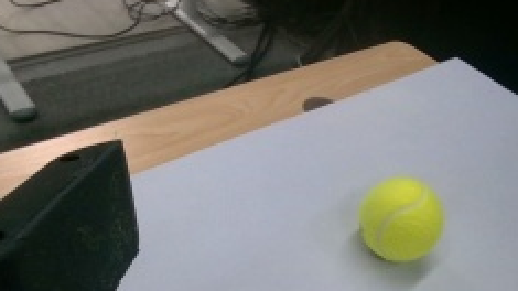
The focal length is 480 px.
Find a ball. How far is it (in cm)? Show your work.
Location: (400, 217)
Opposite edges: (358, 220), (444, 220)
Size in the image = 444 - 358 = 86 px
Real size: about 6.5 cm
Distance = focal length * real size / size in the image = 480 * 6.5 / 86 = 36.3 cm
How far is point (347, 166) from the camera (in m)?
0.462
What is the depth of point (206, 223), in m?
0.370
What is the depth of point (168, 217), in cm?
36.7
